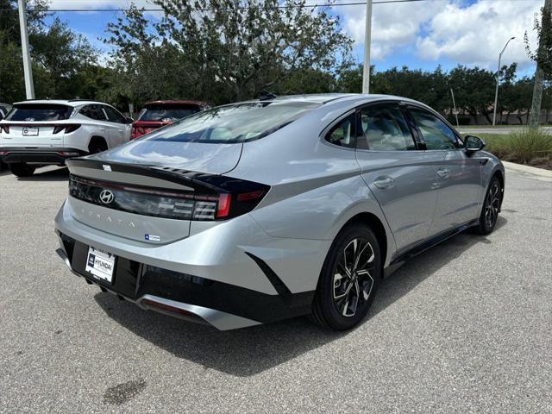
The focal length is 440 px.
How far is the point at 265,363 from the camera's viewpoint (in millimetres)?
2611

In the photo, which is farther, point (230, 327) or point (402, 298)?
point (402, 298)

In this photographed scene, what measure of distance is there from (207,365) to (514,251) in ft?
12.0

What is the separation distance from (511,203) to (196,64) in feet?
50.8

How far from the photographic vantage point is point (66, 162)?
3076mm

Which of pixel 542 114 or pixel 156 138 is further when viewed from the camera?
pixel 542 114

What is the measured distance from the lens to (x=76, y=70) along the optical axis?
103 feet

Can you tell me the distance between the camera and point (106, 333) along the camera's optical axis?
2939 millimetres

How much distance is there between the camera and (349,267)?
2.93 m

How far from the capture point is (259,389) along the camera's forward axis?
236 cm

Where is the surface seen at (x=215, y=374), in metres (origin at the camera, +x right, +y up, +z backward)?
(-0.34, -0.95, -2.49)

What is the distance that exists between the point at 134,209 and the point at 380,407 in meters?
1.67

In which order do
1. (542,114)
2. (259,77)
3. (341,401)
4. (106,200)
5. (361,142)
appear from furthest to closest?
(542,114)
(259,77)
(361,142)
(106,200)
(341,401)

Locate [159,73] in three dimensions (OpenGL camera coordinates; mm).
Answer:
(-5210, 5940, -19703)

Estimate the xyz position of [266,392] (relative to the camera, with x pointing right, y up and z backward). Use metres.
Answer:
(-0.05, -0.98, -2.32)

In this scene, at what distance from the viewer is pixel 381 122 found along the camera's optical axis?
3.49 metres

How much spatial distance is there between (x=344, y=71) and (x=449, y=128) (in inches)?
724

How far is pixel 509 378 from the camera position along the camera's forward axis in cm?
245

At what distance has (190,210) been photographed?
2.31 meters

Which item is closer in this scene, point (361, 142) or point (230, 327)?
point (230, 327)

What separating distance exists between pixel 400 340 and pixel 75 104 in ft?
28.8

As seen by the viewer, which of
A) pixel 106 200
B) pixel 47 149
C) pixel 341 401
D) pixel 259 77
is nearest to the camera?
pixel 341 401

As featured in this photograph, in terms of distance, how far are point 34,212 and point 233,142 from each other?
4.96m
